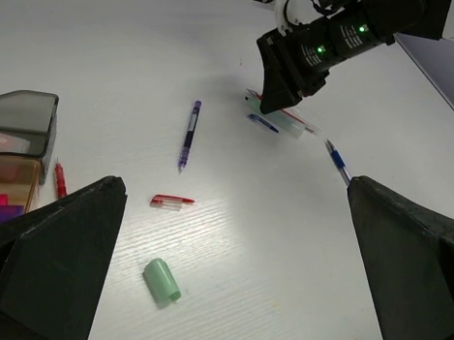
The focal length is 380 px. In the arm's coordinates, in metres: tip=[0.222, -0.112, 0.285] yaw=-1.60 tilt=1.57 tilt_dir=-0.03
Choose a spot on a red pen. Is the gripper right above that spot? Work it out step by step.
Red pen: at (59, 175)
Where the gripper would land: (140, 335)
Error right in the image ≈ -0.113 m
Error up in the image ≈ 0.146 m
Image right, in the arm's axes = (cos(yaw), sin(yaw)) = (cos(-1.60), sin(-1.60)) = (-0.029, -1.000)
Image up, in the arm's axes = (-sin(yaw), cos(yaw)) = (1.000, -0.029)
Move = error right × image right + error up × image up = -0.113 × (-0.029, -1.000) + 0.146 × (1.000, -0.029) = (0.149, 0.109) m
New position = tip + move = (0.222, -0.112) + (0.149, 0.109) = (0.371, -0.003) m
Length of the move = √(0.149² + 0.109²) = 0.185 m
Lined up (within 0.02 m)? 0.185 ≥ 0.02, so no
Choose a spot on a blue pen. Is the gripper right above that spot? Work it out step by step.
Blue pen: at (253, 117)
Where the gripper would land: (140, 335)
Error right in the image ≈ 0.113 m
Error up in the image ≈ 0.306 m
Image right, in the arm's axes = (cos(yaw), sin(yaw)) = (cos(-1.60), sin(-1.60)) = (-0.029, -1.000)
Image up, in the arm's axes = (-sin(yaw), cos(yaw)) = (1.000, -0.029)
Move = error right × image right + error up × image up = 0.113 × (-0.029, -1.000) + 0.306 × (1.000, -0.029) = (0.303, -0.122) m
New position = tip + move = (0.222, -0.112) + (0.303, -0.122) = (0.525, -0.234) m
Length of the move = √(0.303² + (-0.122)²) = 0.327 m
Lined up (within 0.02 m)? 0.327 ≥ 0.02, so no
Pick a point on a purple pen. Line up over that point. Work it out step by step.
Purple pen: at (196, 105)
Where the gripper would land: (140, 335)
Error right in the image ≈ 0.025 m
Error up in the image ≈ 0.295 m
Image right, in the arm's axes = (cos(yaw), sin(yaw)) = (cos(-1.60), sin(-1.60)) = (-0.029, -1.000)
Image up, in the arm's axes = (-sin(yaw), cos(yaw)) = (1.000, -0.029)
Move = error right × image right + error up × image up = 0.025 × (-0.029, -1.000) + 0.295 × (1.000, -0.029) = (0.294, -0.034) m
New position = tip + move = (0.222, -0.112) + (0.294, -0.034) = (0.516, -0.146) m
Length of the move = √(0.294² + (-0.034)²) = 0.296 m
Lined up to begin with (within 0.02 m)? 0.296 ≥ 0.02, so no
